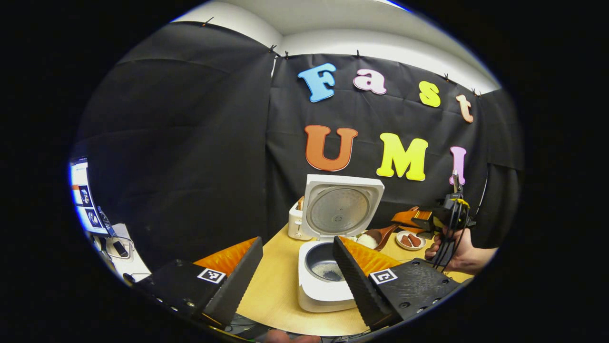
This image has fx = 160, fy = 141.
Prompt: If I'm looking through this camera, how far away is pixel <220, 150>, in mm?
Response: Approx. 663 millimetres.

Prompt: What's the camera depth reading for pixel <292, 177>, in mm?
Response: Approx. 939 millimetres.

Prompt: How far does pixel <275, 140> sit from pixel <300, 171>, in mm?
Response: Approx. 277 millimetres.

